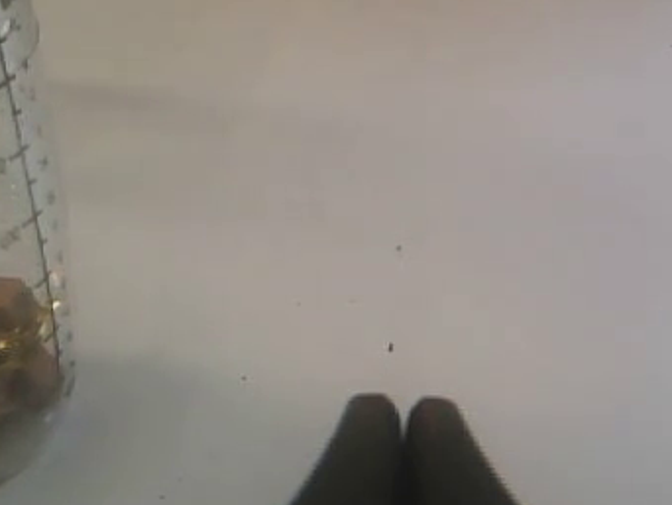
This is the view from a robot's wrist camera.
Q: Is the point at [329, 354] farther from the camera than the point at [555, 148]?
A. No B. Yes
A: A
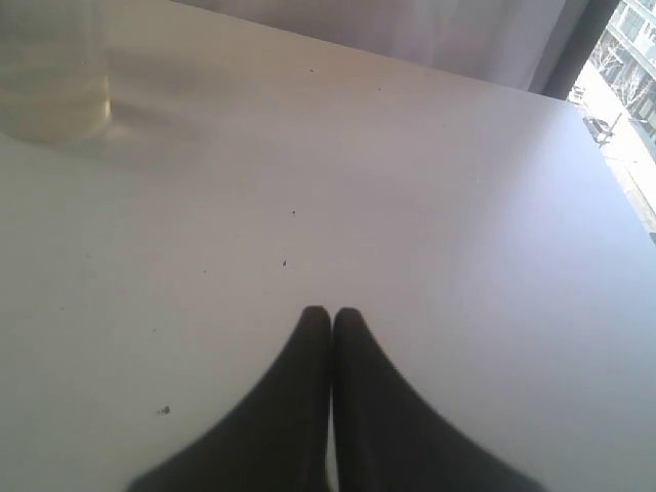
Q: Is the point at [384, 91] farther from the camera than the point at [549, 365]?
A. Yes B. No
A: A
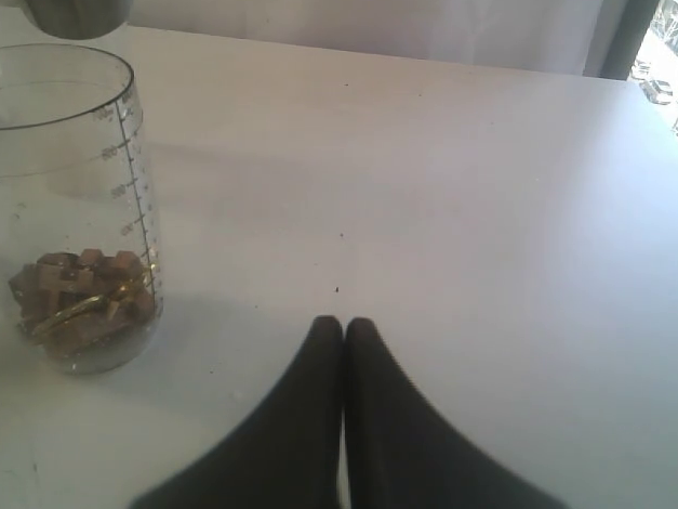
Q: Is the point at [489, 343] farther from the camera than the point at [144, 232]?
A. No B. Yes
A: B
